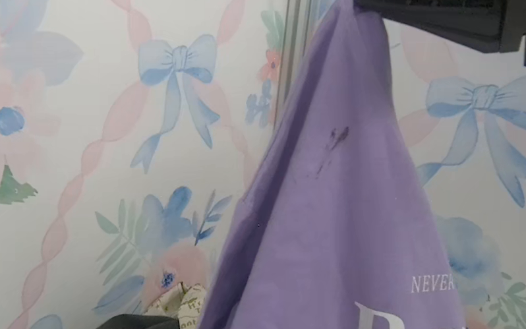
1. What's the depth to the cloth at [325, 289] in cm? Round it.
around 29 cm
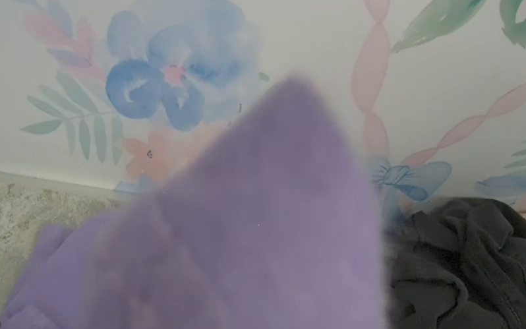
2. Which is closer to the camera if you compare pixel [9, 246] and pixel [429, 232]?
pixel [9, 246]
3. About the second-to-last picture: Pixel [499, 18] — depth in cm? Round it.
around 25 cm
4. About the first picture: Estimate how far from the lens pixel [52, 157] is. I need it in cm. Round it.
around 47 cm
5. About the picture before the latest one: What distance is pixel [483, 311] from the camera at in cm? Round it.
around 67 cm
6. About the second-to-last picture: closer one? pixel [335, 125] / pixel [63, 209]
pixel [335, 125]
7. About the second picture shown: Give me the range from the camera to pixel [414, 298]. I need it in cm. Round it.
around 45 cm
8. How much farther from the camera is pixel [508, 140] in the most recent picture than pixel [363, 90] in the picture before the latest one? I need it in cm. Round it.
30 cm
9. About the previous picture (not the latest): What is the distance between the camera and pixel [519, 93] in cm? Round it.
around 63 cm
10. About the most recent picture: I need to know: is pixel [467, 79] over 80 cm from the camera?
no
